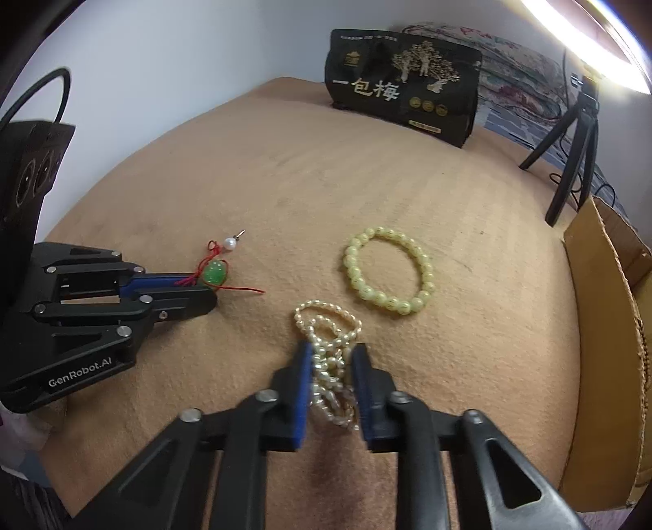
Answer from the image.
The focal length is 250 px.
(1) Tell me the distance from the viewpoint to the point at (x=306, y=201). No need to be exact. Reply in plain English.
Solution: It's 190 millimetres away.
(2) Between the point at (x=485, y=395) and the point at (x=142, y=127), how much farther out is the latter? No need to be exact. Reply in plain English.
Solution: It's 190 millimetres farther away.
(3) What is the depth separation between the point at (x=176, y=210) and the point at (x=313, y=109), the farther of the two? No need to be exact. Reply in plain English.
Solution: 140 millimetres.
